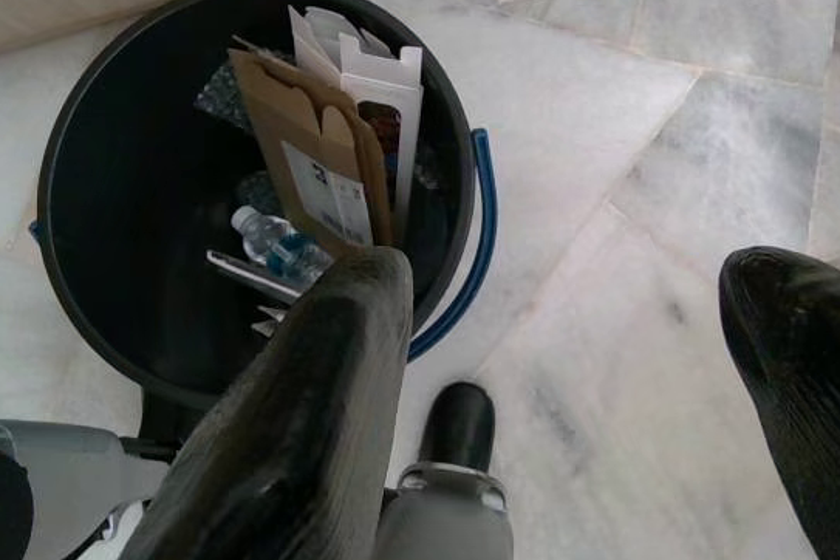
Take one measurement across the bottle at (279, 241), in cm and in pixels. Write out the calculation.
True size ≈ 4.4 cm
Endpoints: (265, 264), (290, 225)
Size in the image = √((290 − 265)² + (264 − 225)²) = 46 px
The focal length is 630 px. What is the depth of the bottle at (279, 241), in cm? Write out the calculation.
Distance from the camera = focal length × true size ÷ size in the image = 630 × 4.4 ÷ 46 = 60.3 cm
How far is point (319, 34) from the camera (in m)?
0.431
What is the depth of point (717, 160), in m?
0.684
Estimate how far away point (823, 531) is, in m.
0.072
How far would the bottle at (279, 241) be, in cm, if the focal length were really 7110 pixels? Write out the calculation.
Distance from the camera = focal length × true size ÷ size in the image = 7110 × 4.4 ÷ 46 = 680.1 cm
